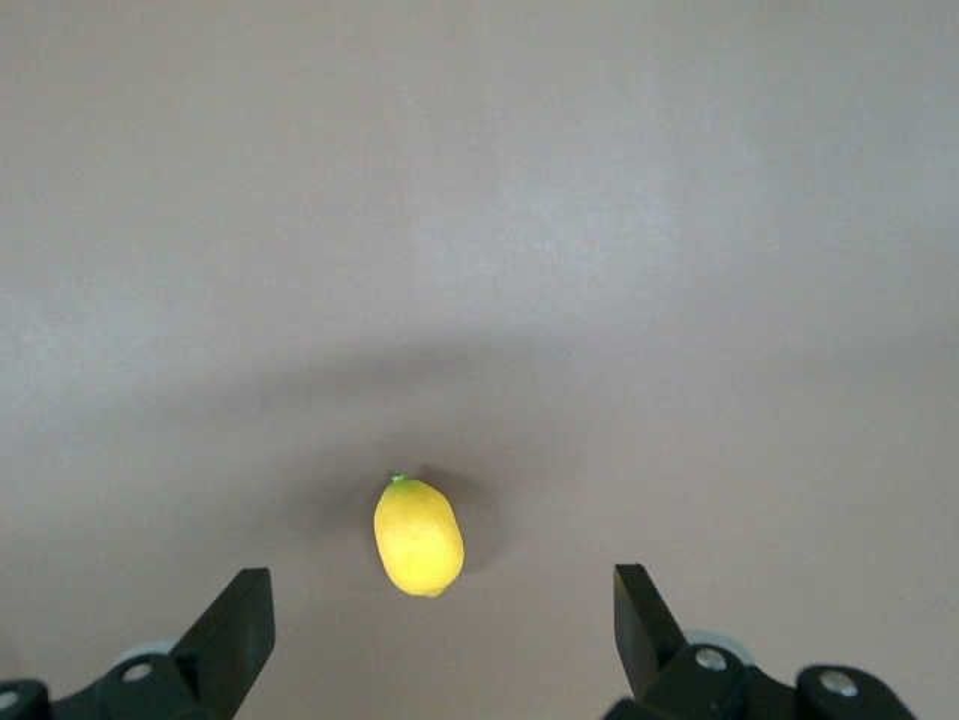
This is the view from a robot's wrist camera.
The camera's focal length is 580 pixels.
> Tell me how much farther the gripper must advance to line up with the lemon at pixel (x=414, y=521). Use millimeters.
243 mm or so.
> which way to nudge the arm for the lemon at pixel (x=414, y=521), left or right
The answer is left.
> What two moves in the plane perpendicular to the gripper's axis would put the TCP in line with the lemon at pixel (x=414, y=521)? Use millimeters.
It's 36 mm left and 82 mm down in the gripper's frame.
